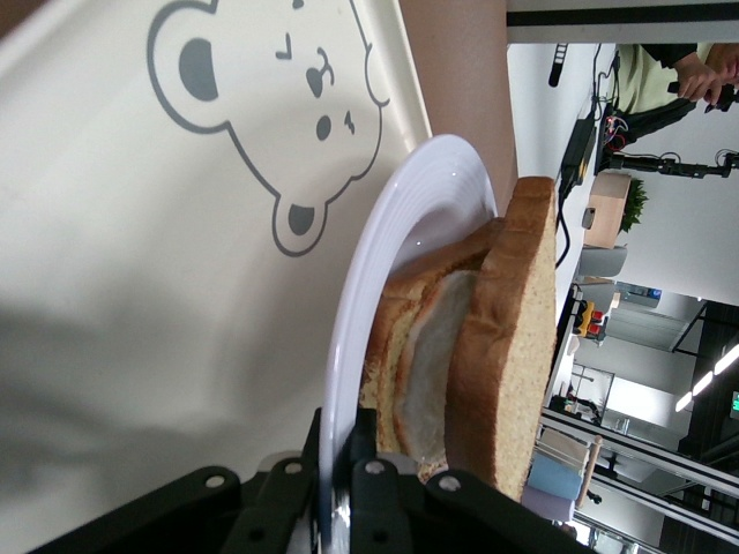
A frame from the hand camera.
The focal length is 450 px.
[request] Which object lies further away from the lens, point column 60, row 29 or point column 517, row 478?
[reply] point column 517, row 478
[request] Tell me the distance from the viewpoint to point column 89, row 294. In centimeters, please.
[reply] 11.9 centimeters
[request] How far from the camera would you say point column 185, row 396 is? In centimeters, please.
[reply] 15.6 centimeters
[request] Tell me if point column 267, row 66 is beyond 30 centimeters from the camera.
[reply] no
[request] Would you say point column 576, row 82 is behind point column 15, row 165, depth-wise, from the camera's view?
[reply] yes
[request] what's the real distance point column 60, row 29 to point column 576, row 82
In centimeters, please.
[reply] 74.8 centimeters
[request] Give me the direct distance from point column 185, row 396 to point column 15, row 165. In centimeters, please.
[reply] 8.9 centimeters
